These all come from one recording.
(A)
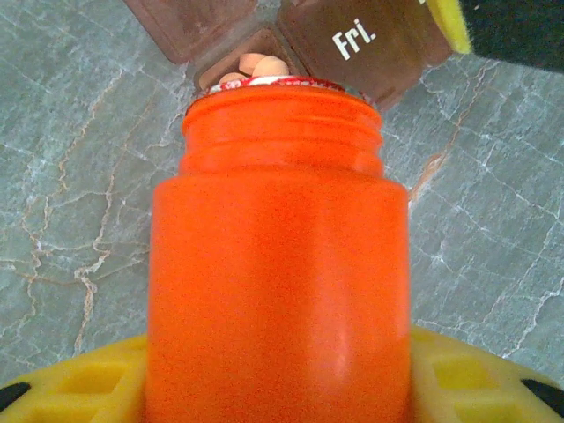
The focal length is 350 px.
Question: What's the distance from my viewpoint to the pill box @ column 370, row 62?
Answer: About 0.095 m

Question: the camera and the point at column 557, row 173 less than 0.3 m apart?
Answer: Yes

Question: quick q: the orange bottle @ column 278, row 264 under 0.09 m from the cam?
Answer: Yes

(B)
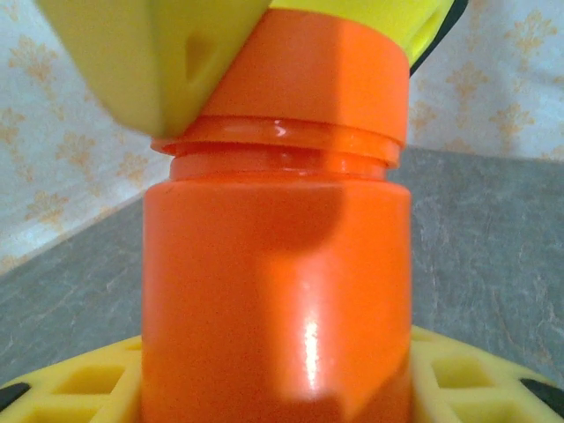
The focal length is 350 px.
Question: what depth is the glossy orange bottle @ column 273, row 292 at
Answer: About 0.052 m

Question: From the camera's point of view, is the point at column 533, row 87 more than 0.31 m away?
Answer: Yes

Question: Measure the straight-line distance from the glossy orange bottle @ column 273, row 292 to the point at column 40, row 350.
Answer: About 0.359 m

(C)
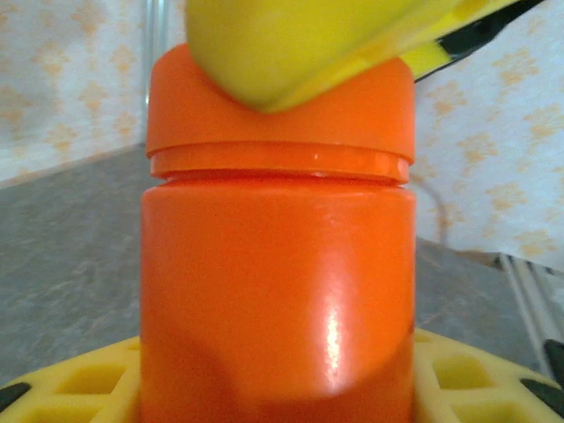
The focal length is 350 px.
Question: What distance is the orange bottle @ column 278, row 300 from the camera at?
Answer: About 0.051 m

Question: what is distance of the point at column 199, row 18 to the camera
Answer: About 0.045 m

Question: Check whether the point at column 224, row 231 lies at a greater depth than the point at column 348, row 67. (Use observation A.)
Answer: No

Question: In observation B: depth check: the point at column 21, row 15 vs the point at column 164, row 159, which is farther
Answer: The point at column 164, row 159

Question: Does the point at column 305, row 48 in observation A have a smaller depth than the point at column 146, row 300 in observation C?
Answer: No

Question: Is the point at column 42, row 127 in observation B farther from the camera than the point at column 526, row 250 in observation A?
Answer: Yes

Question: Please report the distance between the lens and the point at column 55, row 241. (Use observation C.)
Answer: About 0.402 m

